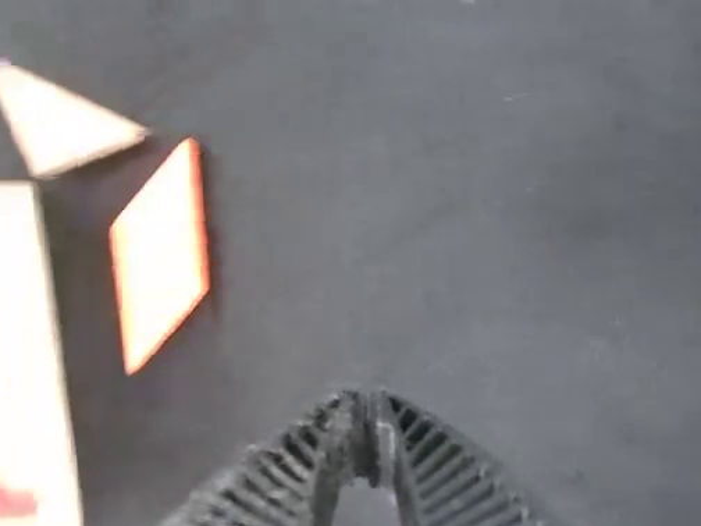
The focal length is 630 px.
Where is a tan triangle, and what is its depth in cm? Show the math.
Location: (57, 116)
Edges: (32, 176), (72, 92)
Apparent span = √((72 - 32)² + (176 - 92)²) = 93 px
Real span ≈ 3.0 cm
Depth = focal length × real span / apparent span = 630 × 3.0 / 93 = 20.3 cm
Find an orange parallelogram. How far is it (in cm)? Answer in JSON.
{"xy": [163, 255], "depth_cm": 20.0}
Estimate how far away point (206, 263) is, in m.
0.209
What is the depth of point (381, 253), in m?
0.208
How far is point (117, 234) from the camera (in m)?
0.200
